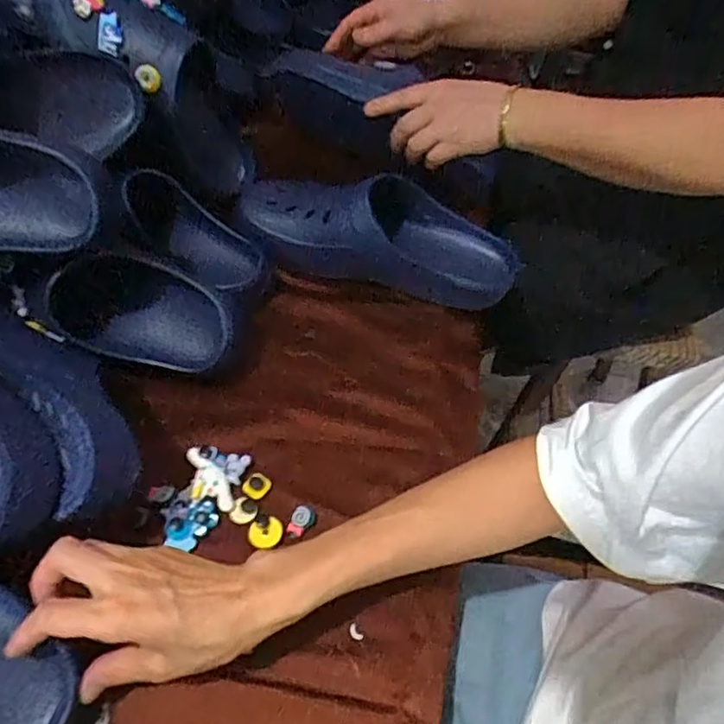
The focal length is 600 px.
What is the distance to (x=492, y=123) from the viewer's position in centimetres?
60.9

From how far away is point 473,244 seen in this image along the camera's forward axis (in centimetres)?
64.0

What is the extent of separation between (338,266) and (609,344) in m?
0.381

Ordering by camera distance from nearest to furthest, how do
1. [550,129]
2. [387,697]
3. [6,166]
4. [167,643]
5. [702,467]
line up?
[702,467] → [167,643] → [387,697] → [6,166] → [550,129]

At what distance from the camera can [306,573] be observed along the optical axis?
0.364 meters

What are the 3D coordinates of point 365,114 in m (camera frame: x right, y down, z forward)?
(0.004, -0.274, 0.670)

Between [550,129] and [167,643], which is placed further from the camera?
[550,129]

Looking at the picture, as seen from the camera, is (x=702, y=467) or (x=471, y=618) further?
(x=471, y=618)

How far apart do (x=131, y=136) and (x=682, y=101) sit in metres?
0.497

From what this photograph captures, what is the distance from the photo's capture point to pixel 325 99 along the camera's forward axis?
687 mm

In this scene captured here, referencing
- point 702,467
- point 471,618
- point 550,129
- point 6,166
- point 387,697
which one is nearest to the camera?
point 702,467

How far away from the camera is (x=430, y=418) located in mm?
541

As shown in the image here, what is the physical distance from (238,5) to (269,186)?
376mm

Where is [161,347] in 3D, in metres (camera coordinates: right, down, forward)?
(-0.178, -0.013, 0.539)

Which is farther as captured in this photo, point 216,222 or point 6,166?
point 216,222

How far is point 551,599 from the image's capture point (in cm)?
53.6

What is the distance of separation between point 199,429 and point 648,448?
0.355m

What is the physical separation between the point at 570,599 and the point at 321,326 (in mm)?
340

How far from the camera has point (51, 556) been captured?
363 millimetres

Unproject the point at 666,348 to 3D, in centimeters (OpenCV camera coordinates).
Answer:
(38.7, -1.7, 76.9)

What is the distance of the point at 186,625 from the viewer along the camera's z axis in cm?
34.5

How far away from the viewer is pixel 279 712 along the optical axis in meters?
0.392

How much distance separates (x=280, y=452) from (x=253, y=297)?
168 millimetres
